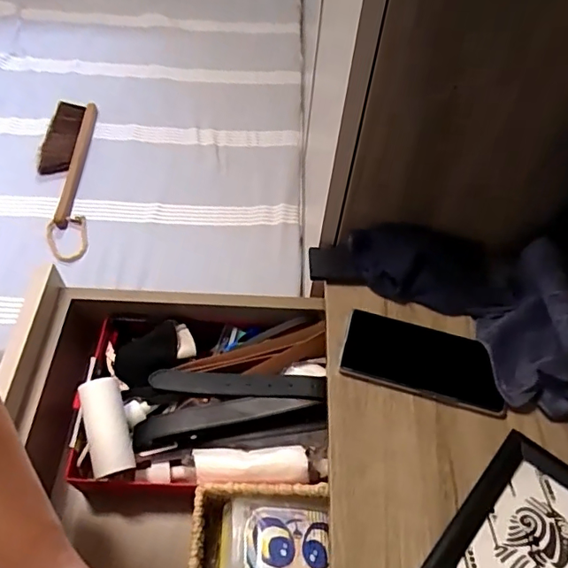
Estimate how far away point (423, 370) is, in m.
0.518
